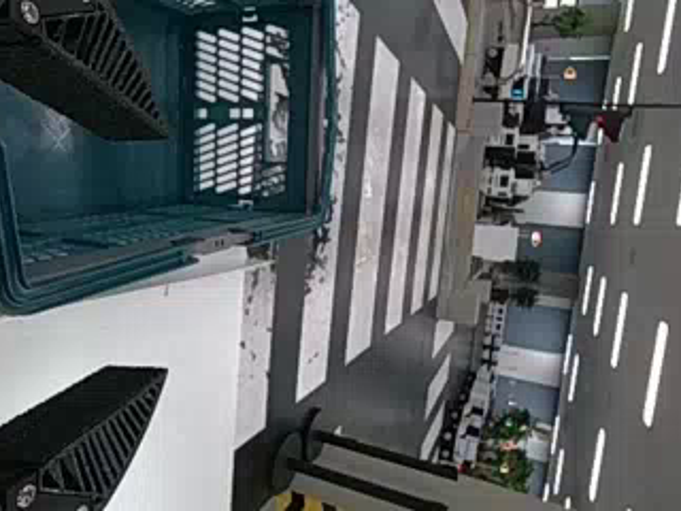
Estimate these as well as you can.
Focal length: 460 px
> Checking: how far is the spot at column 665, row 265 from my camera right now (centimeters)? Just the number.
578.0
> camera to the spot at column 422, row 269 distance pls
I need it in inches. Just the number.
206.6
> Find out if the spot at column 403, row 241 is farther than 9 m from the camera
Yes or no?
no
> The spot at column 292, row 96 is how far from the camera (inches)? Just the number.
16.2
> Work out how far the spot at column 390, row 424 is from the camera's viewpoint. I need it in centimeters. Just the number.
485.8
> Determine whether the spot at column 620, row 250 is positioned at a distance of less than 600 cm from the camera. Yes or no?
no
